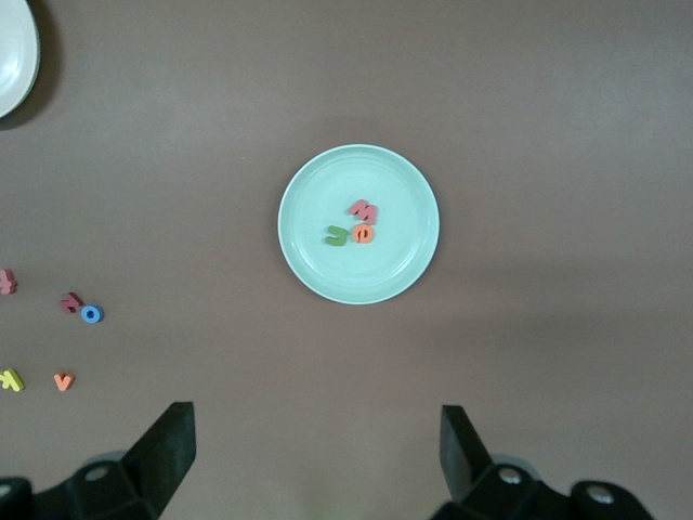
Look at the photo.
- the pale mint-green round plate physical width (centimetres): 19.9
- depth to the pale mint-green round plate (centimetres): 55.0
